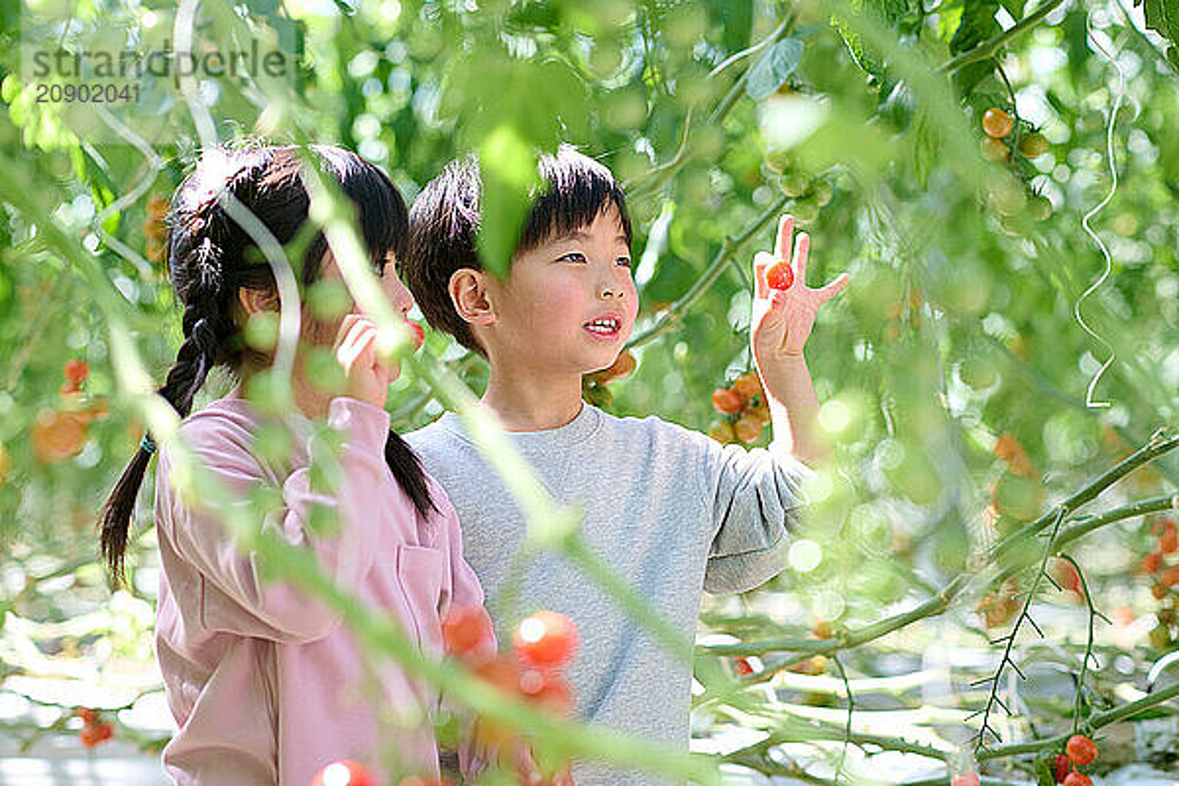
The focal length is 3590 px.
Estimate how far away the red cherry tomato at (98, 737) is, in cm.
379.8
